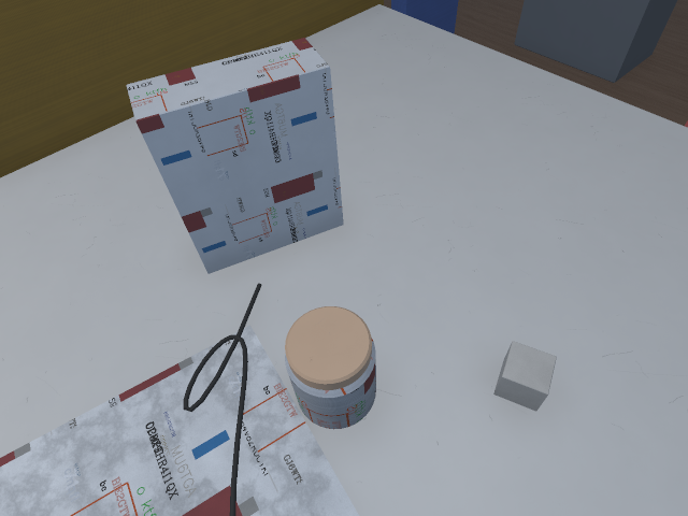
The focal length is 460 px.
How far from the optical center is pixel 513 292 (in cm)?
48.0

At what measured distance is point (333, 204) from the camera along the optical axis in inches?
20.61

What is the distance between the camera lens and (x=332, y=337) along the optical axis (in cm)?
35.3

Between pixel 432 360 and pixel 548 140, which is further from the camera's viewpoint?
pixel 548 140

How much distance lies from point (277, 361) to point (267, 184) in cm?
17.6

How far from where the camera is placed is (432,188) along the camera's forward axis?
1.925 ft

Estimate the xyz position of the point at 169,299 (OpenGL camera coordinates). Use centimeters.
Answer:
(-19.0, -4.5, -50.1)

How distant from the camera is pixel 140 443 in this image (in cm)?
40.2

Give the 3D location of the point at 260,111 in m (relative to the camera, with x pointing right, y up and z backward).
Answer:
(-0.073, 0.128, -0.403)

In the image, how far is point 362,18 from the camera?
901 mm

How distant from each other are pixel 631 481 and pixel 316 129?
1.309 ft

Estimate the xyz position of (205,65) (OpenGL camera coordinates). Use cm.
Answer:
(-12.4, 17.3, -41.3)

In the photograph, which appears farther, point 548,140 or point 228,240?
point 548,140

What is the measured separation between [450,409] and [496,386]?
0.05 meters

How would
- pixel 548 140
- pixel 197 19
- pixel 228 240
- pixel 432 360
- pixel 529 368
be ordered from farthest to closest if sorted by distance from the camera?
pixel 197 19, pixel 548 140, pixel 228 240, pixel 432 360, pixel 529 368

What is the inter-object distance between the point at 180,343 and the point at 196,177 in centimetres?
16.8

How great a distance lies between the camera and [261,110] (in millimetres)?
402

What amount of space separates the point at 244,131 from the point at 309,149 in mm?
70

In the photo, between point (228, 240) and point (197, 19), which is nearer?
point (228, 240)

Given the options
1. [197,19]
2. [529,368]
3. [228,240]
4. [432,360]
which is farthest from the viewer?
[197,19]

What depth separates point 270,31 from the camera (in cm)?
80.8

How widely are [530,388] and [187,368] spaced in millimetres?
311

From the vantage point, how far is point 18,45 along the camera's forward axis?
581mm
